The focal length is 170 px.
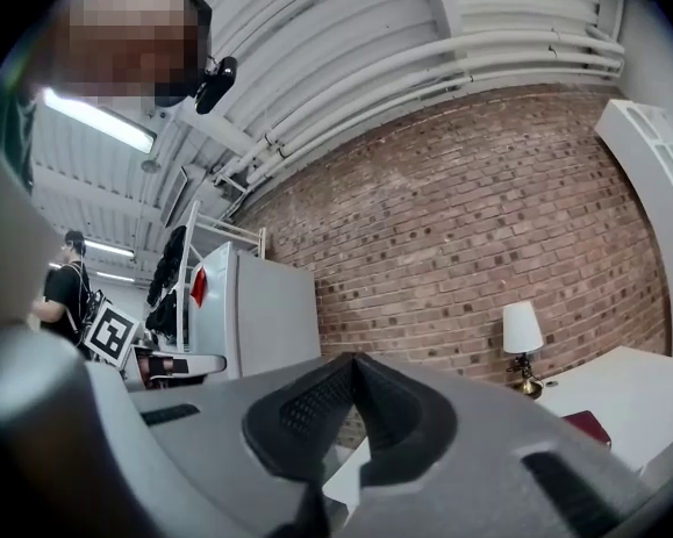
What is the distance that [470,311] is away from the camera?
2.123ft

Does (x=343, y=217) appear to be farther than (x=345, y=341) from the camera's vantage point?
Yes

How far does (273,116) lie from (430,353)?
7.097ft

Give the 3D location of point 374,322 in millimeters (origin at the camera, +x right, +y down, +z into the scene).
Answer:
(201, 286, 893)

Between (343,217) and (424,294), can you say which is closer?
(424,294)

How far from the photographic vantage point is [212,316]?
62.6cm

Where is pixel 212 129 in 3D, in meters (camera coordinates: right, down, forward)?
(-1.149, -1.236, 1.154)

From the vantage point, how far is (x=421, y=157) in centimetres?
89.3

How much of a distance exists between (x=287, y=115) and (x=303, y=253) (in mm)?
1319

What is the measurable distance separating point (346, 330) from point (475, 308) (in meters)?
0.680

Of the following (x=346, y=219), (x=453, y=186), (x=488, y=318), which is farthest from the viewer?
(x=346, y=219)

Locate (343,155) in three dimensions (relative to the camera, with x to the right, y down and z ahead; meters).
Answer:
(0.043, -0.918, 1.262)

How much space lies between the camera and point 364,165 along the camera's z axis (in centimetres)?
112.2

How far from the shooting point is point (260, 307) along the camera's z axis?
0.716 meters

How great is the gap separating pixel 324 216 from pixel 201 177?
1587 mm

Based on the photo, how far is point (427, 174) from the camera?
2.820ft

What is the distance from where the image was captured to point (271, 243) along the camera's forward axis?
1533mm

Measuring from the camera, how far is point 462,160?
0.751 m

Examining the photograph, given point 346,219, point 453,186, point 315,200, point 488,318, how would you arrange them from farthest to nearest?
1. point 315,200
2. point 346,219
3. point 453,186
4. point 488,318

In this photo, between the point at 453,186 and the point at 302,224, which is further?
the point at 302,224

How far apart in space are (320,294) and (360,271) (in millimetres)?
316

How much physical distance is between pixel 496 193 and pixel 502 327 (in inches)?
25.85

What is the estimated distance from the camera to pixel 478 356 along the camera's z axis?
587 millimetres
